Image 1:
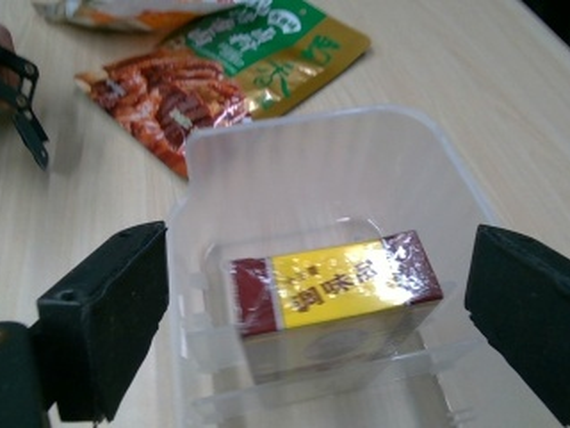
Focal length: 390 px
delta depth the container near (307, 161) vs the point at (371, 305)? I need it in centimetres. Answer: ~10.8 cm
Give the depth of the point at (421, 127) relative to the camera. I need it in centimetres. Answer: ~19.9 cm
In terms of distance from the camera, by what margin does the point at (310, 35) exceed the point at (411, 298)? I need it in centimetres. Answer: ~26.7 cm
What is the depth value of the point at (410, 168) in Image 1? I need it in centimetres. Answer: ~21.6 cm
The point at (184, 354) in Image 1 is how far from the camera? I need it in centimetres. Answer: ~17.7 cm
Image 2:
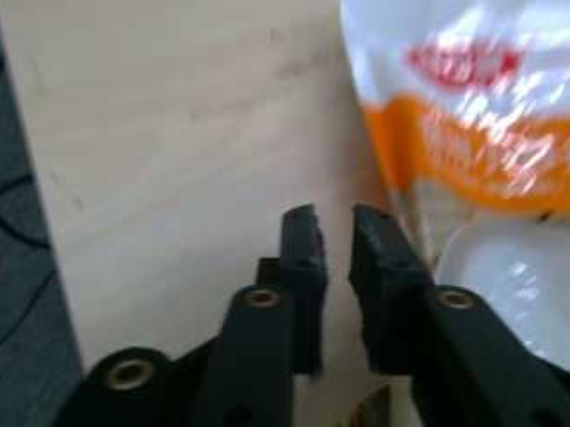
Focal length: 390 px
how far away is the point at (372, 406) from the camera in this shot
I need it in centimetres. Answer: ~13.3 cm
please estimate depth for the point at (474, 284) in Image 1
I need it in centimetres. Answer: ~9.3 cm
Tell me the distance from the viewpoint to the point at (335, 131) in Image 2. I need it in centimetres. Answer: ~17.8 cm
